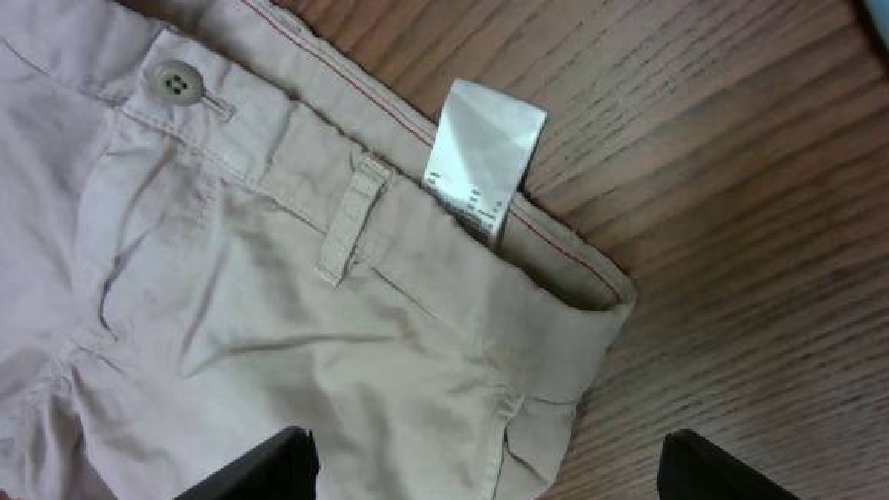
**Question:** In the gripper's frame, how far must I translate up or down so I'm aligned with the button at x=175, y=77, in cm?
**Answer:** 6.1 up

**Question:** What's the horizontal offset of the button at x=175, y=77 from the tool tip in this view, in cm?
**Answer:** 12.1 left

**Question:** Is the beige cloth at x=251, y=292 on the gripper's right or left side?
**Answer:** left

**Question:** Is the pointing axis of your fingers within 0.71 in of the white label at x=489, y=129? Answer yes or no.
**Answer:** No

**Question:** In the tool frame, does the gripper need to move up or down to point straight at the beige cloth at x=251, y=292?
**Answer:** down

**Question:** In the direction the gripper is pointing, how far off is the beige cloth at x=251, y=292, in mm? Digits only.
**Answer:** 115

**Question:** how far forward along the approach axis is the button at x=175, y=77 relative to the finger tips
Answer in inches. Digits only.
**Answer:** 5.2

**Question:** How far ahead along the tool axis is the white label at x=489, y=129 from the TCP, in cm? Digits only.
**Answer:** 11.3

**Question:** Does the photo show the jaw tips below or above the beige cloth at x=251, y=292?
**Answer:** Below

